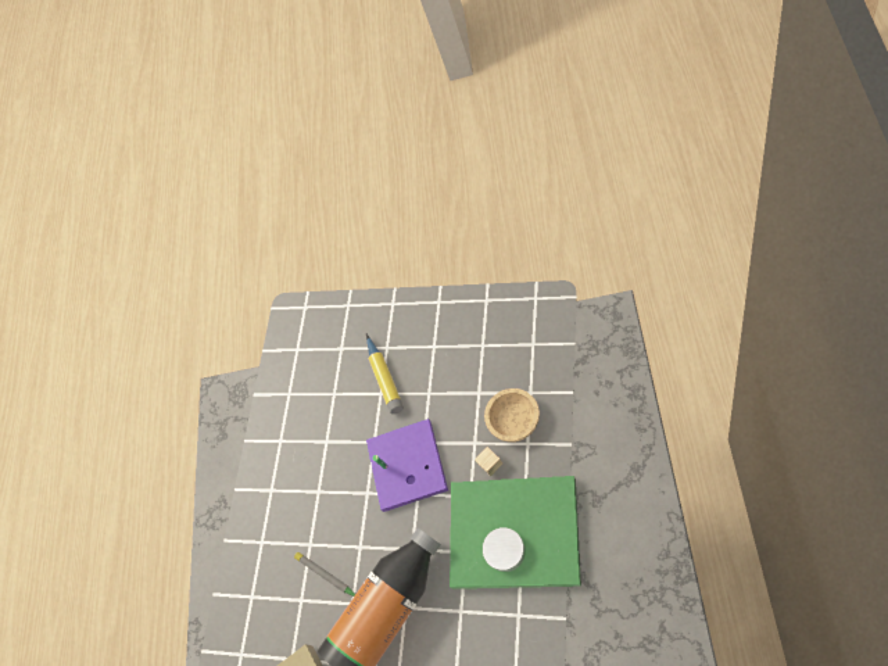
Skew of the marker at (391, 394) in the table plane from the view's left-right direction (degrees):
68°
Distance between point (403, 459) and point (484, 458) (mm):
95 mm
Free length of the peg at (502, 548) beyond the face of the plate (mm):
13 mm
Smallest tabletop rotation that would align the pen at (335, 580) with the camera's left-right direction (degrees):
33°
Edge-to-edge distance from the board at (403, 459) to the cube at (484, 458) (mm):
39 mm
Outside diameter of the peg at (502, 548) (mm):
41 mm
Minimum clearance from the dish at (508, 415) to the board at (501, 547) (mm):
41 mm
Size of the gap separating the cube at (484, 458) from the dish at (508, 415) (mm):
15 mm
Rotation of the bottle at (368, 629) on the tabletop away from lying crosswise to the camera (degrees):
54°
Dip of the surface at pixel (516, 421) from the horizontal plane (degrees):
0°
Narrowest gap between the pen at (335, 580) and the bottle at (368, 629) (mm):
12 mm
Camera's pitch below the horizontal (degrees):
60°
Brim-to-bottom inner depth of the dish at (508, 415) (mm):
16 mm
